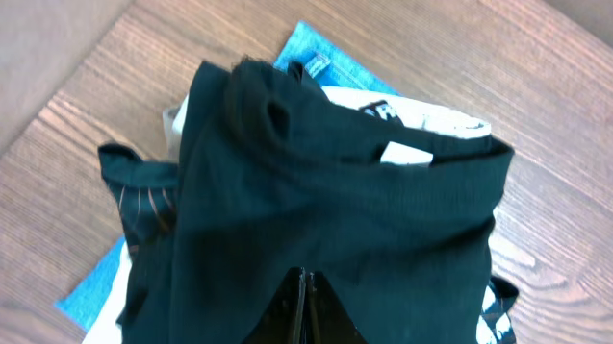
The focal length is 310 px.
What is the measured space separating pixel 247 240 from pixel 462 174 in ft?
0.506

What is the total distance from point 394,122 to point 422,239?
85mm

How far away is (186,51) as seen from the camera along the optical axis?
0.303 m

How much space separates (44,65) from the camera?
0.274 m

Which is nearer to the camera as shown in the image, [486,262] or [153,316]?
[153,316]

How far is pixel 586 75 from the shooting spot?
34.7 cm

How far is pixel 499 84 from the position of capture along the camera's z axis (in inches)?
13.16

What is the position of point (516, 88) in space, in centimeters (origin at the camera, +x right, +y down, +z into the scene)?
(22.8, -9.0, 33.6)

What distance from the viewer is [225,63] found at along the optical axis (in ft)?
1.004

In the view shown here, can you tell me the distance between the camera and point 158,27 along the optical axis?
30.3cm

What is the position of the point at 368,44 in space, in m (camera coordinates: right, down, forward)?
(0.064, -0.133, 0.324)

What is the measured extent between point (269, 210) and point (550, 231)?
30.4 centimetres

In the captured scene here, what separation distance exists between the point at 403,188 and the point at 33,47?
1.033ft

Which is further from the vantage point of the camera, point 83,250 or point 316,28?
point 316,28

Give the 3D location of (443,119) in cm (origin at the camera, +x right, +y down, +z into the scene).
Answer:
(10.2, -3.9, 23.2)

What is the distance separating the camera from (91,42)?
0.293m

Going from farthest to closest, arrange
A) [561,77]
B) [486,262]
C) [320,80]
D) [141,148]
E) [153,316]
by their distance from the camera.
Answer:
1. [561,77]
2. [141,148]
3. [320,80]
4. [486,262]
5. [153,316]

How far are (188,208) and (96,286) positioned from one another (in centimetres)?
15.1

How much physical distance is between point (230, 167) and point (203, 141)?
24 mm

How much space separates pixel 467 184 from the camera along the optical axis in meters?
0.219

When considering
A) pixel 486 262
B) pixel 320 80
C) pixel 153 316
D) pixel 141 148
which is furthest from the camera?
pixel 141 148

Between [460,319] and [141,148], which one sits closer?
[460,319]

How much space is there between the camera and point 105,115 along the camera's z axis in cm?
28.9
